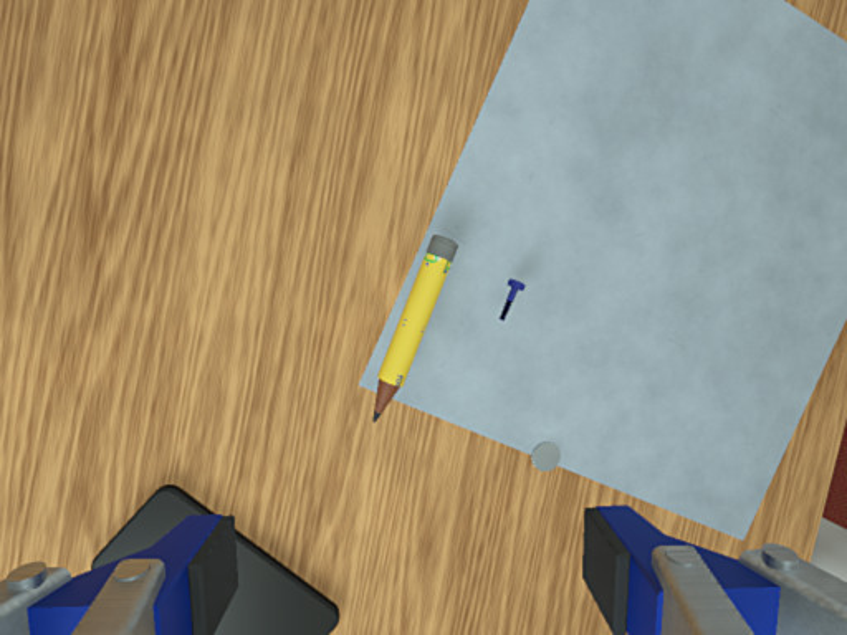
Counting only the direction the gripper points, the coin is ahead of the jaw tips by 25.0 cm.
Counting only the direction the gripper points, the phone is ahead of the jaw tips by 21.8 cm.
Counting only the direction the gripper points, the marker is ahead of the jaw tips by 22.6 cm.
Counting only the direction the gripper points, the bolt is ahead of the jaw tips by 24.5 cm.
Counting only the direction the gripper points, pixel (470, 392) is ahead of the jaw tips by 24.7 cm.
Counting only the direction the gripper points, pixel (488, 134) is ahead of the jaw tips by 25.5 cm.
